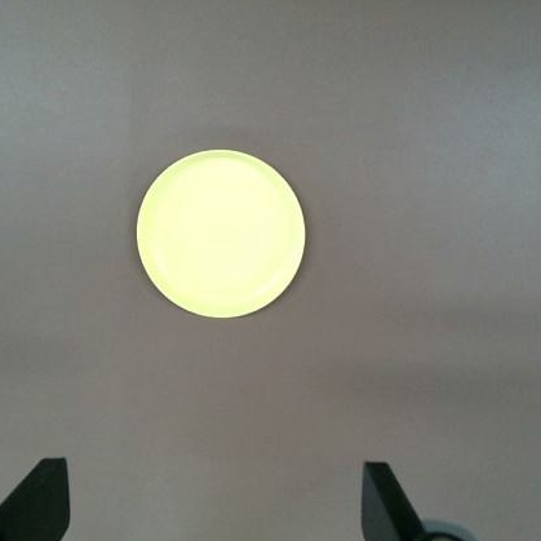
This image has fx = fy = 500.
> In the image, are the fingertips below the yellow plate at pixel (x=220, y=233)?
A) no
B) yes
B
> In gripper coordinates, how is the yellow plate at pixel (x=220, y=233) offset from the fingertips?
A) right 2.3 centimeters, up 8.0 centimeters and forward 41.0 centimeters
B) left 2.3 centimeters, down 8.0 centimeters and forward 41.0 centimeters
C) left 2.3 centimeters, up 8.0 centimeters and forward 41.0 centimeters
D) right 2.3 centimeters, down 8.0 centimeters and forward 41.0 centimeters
C
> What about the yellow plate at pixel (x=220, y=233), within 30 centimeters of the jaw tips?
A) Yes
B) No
B
